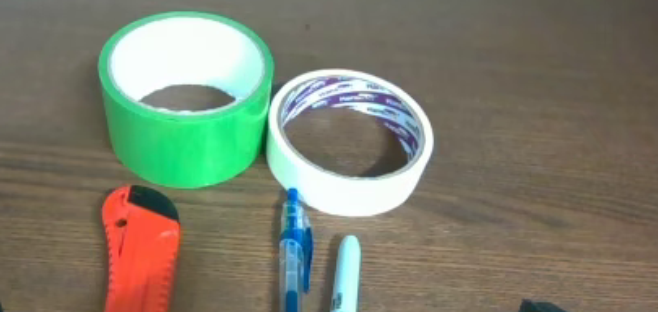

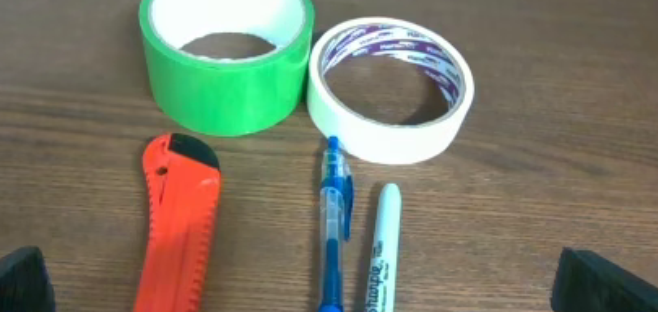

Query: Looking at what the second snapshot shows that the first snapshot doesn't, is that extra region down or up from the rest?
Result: down
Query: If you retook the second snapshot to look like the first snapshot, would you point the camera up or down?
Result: up
